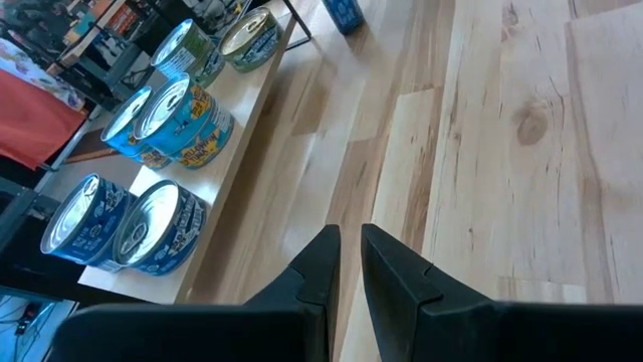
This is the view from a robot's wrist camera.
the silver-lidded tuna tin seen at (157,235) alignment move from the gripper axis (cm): left 14.8 and down 7.6
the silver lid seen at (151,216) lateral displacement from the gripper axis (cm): left 16.8
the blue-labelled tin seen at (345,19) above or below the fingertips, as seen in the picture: above
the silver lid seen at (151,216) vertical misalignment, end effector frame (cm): down 7.3
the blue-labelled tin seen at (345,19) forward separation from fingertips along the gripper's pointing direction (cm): 36.4
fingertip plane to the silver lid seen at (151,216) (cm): 17.1
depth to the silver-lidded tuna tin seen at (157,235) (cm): 26.8
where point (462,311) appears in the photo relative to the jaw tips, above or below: below
